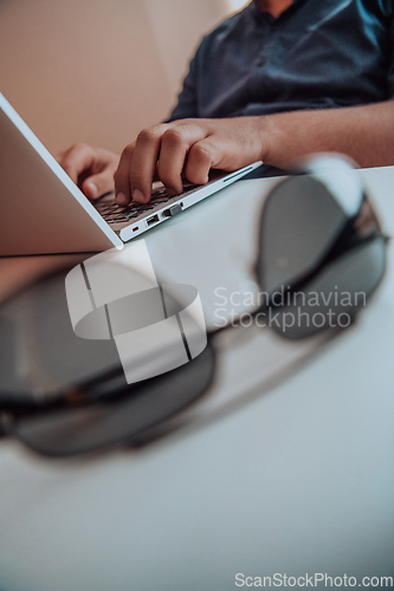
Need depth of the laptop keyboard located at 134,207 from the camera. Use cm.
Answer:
Approximately 45.3 cm.
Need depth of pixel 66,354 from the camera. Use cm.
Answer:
Approximately 25.6 cm.
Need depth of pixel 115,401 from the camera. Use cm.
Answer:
Approximately 22.9 cm.
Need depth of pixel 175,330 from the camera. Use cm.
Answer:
Approximately 25.7 cm.
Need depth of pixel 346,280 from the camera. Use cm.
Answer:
Approximately 26.7 cm.
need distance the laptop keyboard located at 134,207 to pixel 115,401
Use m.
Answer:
Approximately 0.276 m.
